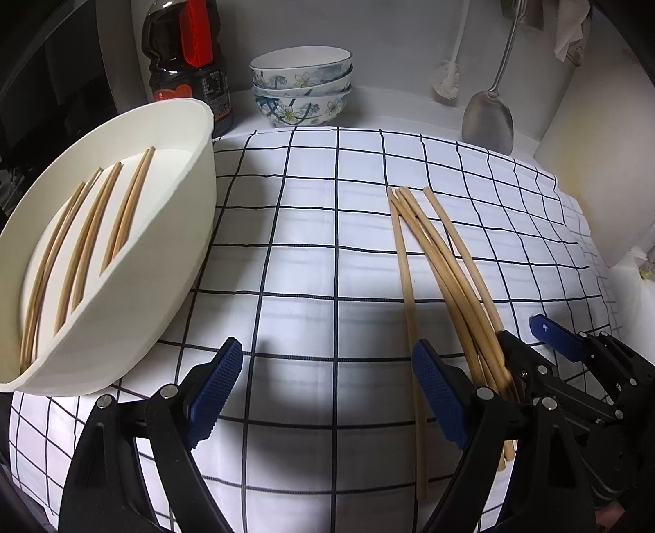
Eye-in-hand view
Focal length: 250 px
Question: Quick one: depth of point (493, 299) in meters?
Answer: ~0.163 metres

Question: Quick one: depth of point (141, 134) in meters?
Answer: ~0.189 metres

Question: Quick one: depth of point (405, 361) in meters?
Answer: ~0.138 metres

